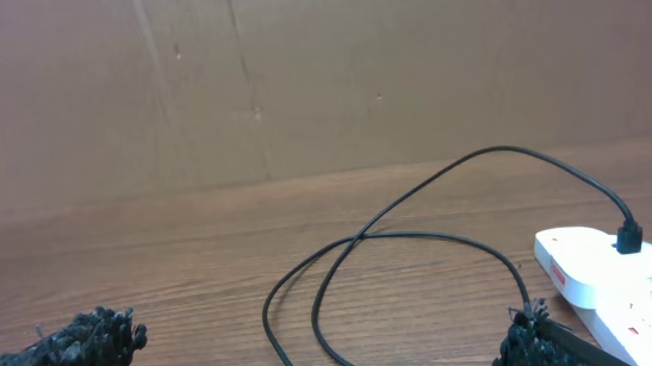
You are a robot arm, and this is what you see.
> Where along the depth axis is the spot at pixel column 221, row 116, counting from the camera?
~62.1 centimeters
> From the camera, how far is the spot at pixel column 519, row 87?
~56.7 centimeters
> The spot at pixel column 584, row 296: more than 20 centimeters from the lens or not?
Yep
